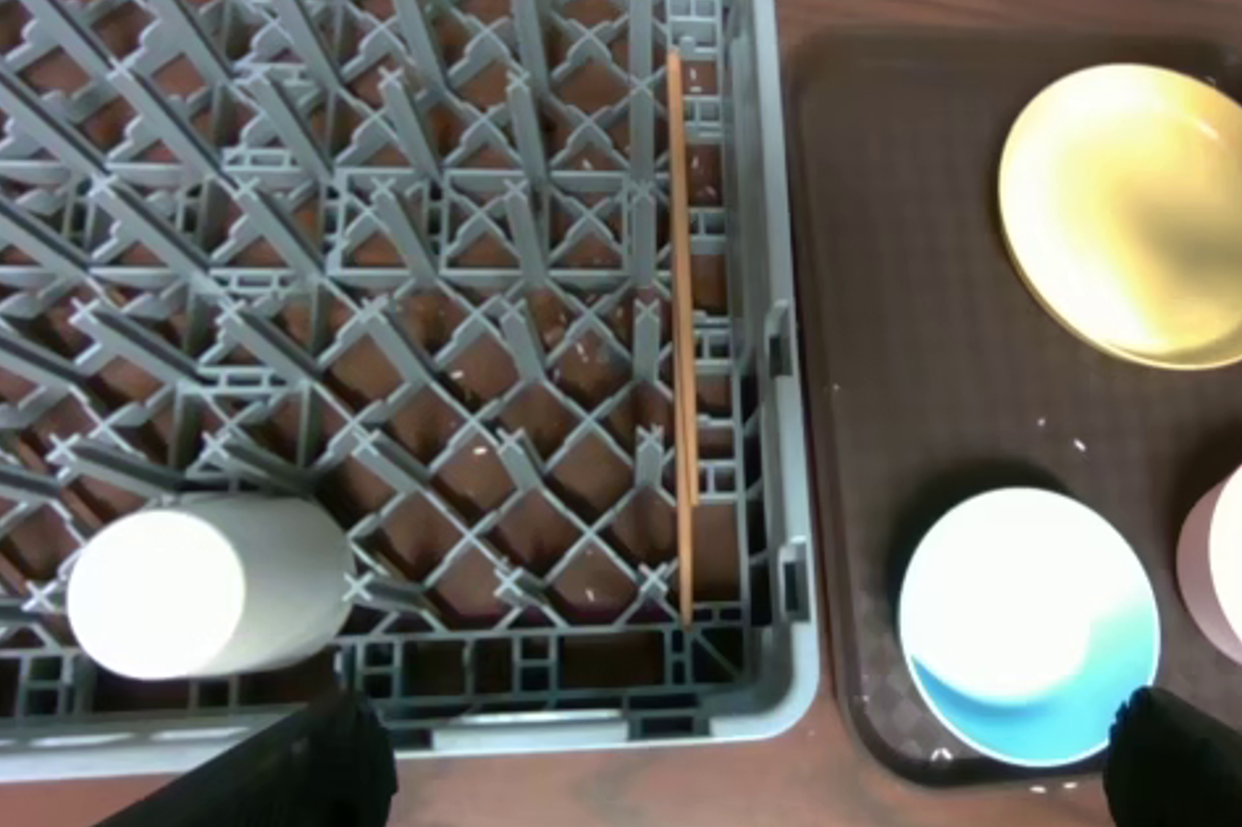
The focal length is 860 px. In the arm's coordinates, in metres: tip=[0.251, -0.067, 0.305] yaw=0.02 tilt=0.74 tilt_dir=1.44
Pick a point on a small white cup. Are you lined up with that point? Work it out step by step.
Small white cup: pixel (211, 578)
Going straight down, the gripper lands at: (646, 689)
Error right in the image ≈ -0.153 m
Error up in the image ≈ 0.036 m
Image right, in the arm's axes = (cos(yaw), sin(yaw)) = (cos(0.02), sin(0.02)) = (1.000, 0.020)
Image up, in the arm's axes = (-sin(yaw), cos(yaw)) = (-0.020, 1.000)
Move = error right × image right + error up × image up = -0.153 × (1.000, 0.020) + 0.036 × (-0.020, 1.000) = (-0.154, 0.033) m
Target = tip + move = (0.251, -0.067) + (-0.154, 0.033) = (0.097, -0.034) m
Length of the move = √((-0.154)² + 0.033²) = 0.157 m
Lined up (within 0.02 m)? 0.157 ≥ 0.02, so no
